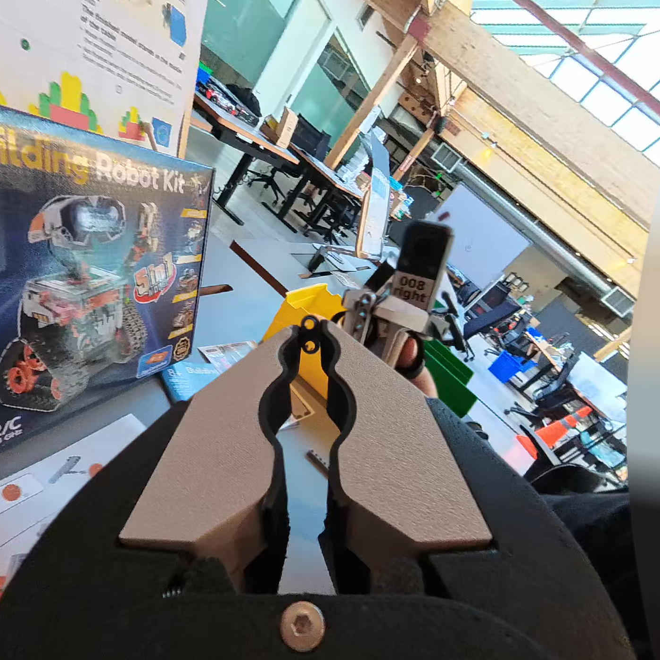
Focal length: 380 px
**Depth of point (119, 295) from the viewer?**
32.8 cm

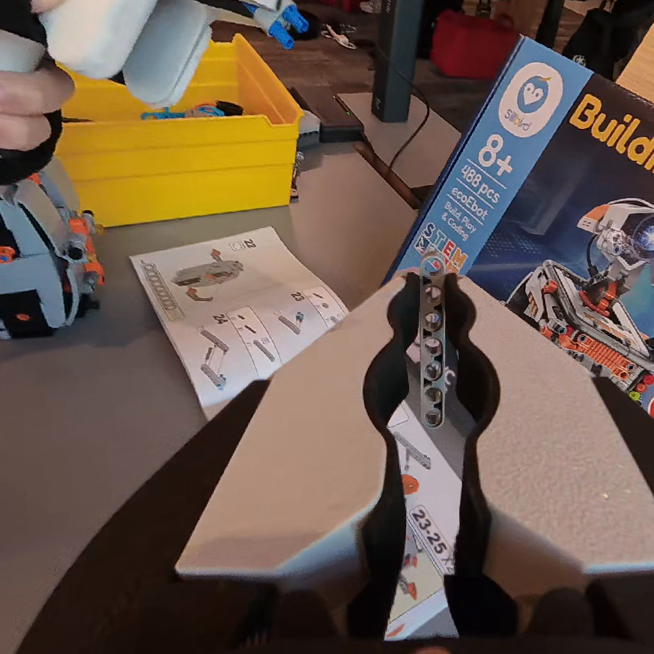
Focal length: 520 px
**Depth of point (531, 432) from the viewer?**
7.8 cm

